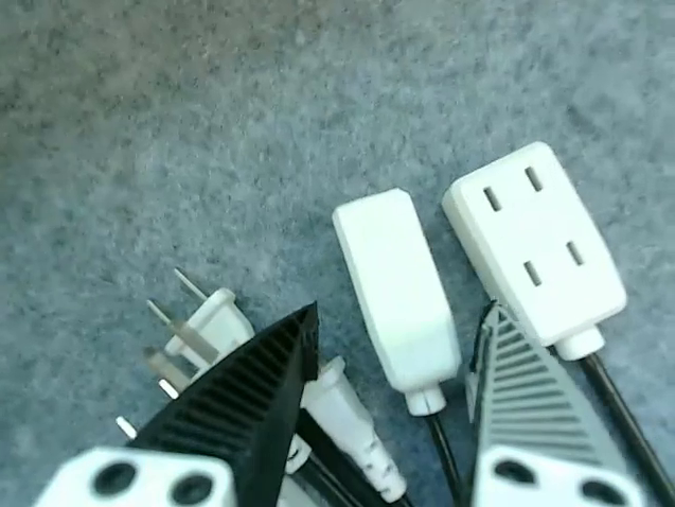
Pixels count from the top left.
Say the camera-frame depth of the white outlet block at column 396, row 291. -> That's 12.6 cm.
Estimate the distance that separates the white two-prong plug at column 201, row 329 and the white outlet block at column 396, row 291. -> It's about 5.8 cm.
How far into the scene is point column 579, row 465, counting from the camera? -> Point column 579, row 465 sits about 7.5 cm away.
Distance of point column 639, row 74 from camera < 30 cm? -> yes
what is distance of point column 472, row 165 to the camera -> I'd say 14.6 cm.
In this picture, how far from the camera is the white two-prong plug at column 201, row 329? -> 14.0 cm, roughly.
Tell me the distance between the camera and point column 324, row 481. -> Estimated at 13.7 cm.
